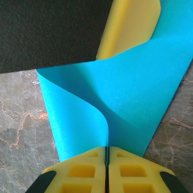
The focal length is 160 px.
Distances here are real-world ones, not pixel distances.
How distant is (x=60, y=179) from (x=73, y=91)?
61 mm

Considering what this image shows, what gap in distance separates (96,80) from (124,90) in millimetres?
20

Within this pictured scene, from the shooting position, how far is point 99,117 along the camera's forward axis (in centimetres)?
9.7

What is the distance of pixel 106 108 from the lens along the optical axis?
0.093m

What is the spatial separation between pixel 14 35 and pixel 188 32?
66 mm

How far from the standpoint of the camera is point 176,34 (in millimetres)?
67

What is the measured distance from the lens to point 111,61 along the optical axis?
0.088 m

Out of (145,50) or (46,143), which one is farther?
(46,143)

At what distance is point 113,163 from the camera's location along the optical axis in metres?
0.070

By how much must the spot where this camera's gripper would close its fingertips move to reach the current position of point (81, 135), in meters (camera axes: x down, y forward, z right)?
(-0.009, 0.013, -0.017)

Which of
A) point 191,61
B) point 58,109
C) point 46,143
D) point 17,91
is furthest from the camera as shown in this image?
point 17,91

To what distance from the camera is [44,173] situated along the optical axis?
2.52 inches

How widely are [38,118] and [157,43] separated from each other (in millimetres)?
116

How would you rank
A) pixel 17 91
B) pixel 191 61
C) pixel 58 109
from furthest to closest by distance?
1. pixel 17 91
2. pixel 58 109
3. pixel 191 61

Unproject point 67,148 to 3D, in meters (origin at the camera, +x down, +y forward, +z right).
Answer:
(0.037, 0.115, -0.020)

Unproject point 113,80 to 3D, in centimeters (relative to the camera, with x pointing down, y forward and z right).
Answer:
(-0.9, 8.9, 1.0)

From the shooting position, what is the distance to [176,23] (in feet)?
0.217

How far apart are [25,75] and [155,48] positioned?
0.407 feet

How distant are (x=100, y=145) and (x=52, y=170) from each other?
0.039 meters

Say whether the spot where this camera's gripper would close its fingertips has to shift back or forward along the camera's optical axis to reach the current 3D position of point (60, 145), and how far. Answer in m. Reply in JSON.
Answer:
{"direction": "forward", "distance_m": 0.026}

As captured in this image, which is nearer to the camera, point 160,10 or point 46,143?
point 160,10

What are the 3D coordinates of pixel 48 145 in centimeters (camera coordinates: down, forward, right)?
(4.1, 13.7, -4.1)

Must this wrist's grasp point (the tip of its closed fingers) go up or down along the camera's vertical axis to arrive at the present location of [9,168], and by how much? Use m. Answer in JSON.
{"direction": "down", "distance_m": 0.049}

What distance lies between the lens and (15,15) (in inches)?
1.61

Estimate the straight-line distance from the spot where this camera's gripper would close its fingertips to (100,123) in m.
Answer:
0.019

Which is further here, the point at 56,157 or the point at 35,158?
the point at 35,158

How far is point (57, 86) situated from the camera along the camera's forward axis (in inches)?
4.66
